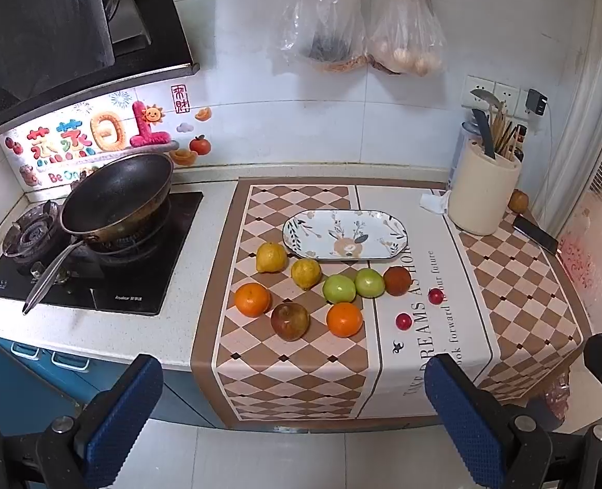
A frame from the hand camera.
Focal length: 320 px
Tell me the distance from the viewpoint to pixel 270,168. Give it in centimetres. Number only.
88.9

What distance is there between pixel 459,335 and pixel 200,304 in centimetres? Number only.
51.2

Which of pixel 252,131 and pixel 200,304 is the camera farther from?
pixel 252,131

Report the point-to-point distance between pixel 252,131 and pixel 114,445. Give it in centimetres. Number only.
83.3

